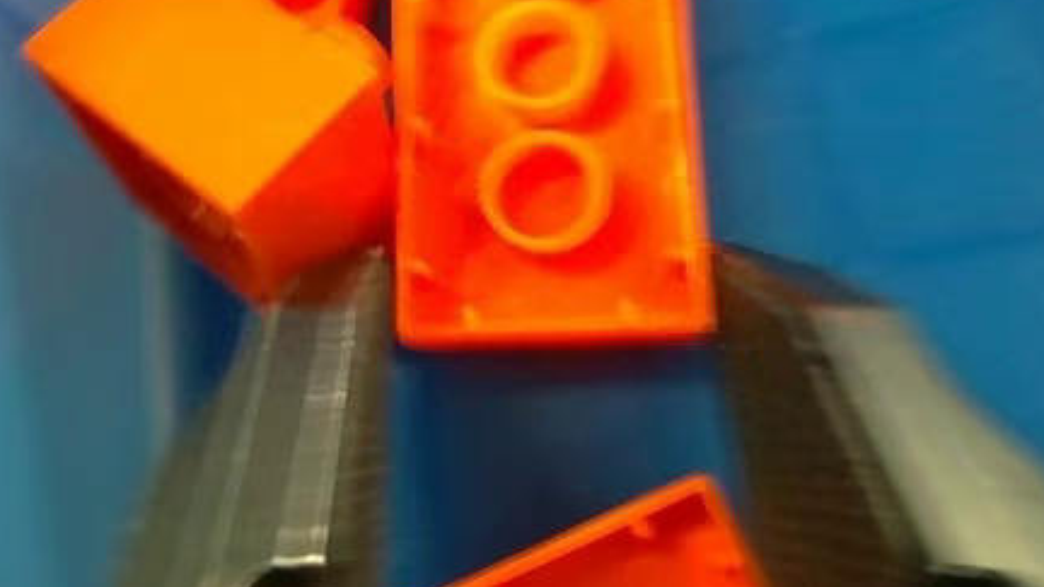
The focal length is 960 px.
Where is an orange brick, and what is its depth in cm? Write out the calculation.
Position in the image: (552, 196)
Edge pixels: (398, 77), (690, 57)
Size in the image = √((690 − 398)² + (77 − 57)²) = 293 px
Real size ≈ 3.2 cm
Distance = focal length × real size ÷ size in the image = 960 × 3.2 ÷ 293 = 10.5 cm
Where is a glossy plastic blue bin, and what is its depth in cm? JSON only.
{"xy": [912, 95], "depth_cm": 11.1}
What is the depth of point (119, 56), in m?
0.095
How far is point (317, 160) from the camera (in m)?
0.092
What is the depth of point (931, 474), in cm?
6.3
